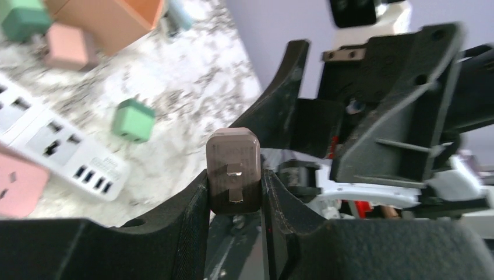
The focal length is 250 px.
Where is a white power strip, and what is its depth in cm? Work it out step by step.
Pixel: (38, 135)
Opposite edges: (37, 164), (68, 122)
Size in the image = sqrt((68 - 37)^2 + (164 - 122)^2) = 52 px
True size ≈ 4.7 cm
Distance from the camera = focal length * true size / size in the image = 250 * 4.7 / 52 = 22.6 cm
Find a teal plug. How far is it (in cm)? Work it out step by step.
Pixel: (134, 119)
Opposite edges: (127, 140), (140, 102)
Size in the image = sqrt((140 - 127)^2 + (140 - 102)^2) = 40 px
True size ≈ 5.1 cm
Distance from the camera = focal length * true size / size in the image = 250 * 5.1 / 40 = 31.9 cm
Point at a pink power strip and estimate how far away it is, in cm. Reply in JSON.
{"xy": [24, 177], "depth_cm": 21.1}
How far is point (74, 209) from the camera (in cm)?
26.2
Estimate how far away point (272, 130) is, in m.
0.209
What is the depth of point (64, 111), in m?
0.271
